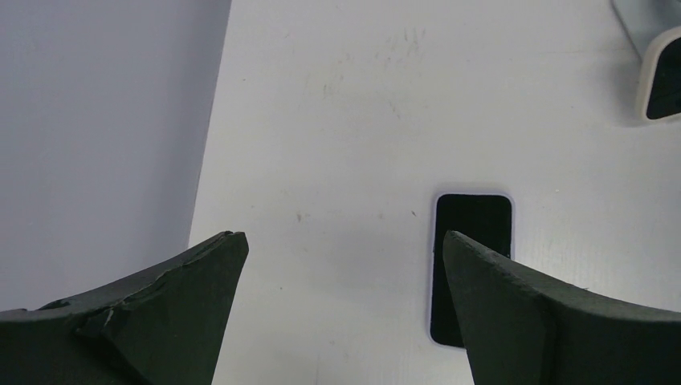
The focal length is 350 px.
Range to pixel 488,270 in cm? 10.1 cm or so.
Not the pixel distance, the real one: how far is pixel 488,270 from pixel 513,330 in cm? My estimate is 1.9 cm.
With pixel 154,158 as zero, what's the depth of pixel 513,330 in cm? -38.3 cm.
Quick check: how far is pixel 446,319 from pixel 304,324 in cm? The distance is about 15.9 cm.
